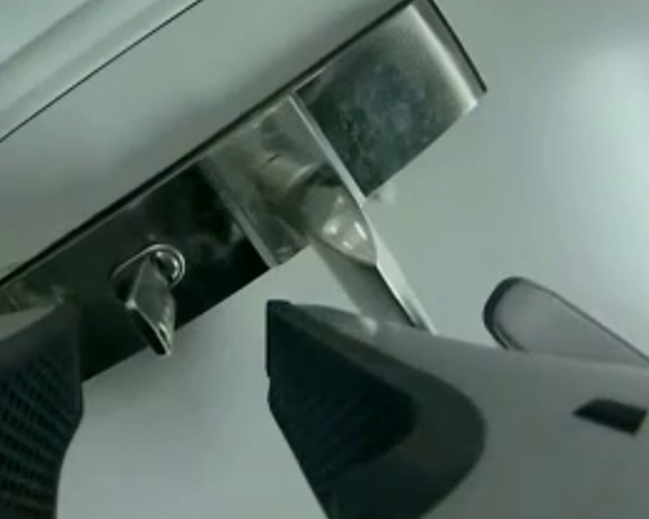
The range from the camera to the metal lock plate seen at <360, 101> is 0.18 m.
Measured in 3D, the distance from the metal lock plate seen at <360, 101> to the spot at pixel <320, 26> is 0.04 m.
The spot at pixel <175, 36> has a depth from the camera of 0.14 m.
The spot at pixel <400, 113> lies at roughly 0.19 m from the camera.
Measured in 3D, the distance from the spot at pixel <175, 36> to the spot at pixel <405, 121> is 0.12 m.
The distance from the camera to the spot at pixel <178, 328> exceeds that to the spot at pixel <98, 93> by 0.05 m.
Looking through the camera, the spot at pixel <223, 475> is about 0.23 m away.
